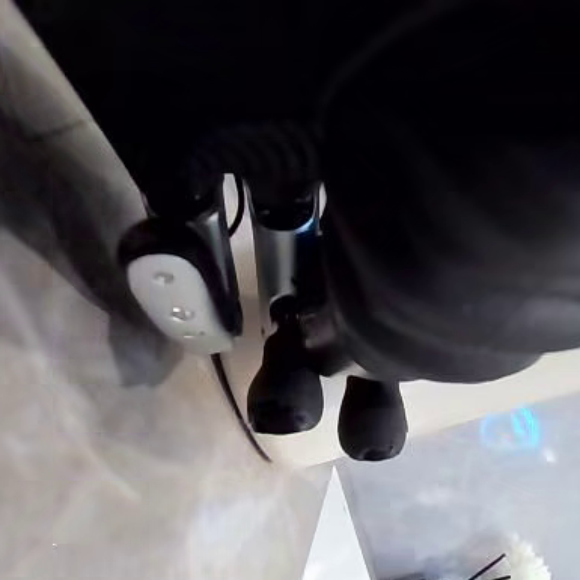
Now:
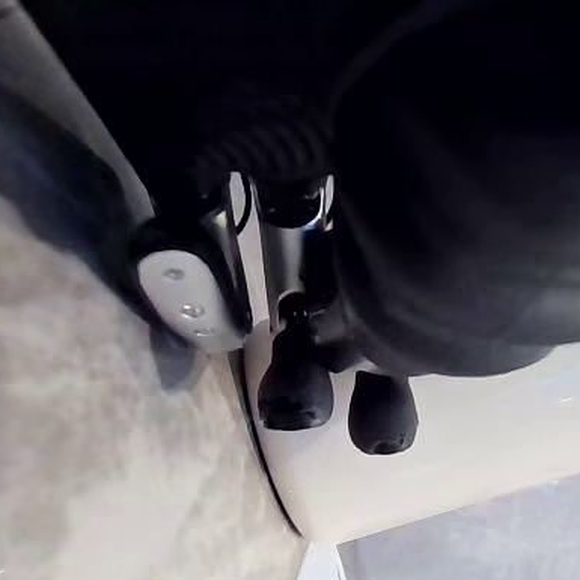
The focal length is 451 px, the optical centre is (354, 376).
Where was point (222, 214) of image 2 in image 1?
on the gripper
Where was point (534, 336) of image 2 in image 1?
on the gripper
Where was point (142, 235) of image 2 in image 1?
on the gripper
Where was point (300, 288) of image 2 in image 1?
on the gripper
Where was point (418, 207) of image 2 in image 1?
on the gripper
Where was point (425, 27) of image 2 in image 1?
on the gripper
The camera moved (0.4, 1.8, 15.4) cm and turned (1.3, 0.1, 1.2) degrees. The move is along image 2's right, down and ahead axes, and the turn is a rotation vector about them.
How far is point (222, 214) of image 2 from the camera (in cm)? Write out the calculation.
Same point in image 1: it moves with the camera, so can't triangulate
Estimated depth ~ 8.8 cm
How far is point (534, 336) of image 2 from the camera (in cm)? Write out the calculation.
Same point in image 1: it moves with the camera, so can't triangulate
Estimated depth ~ 6.5 cm
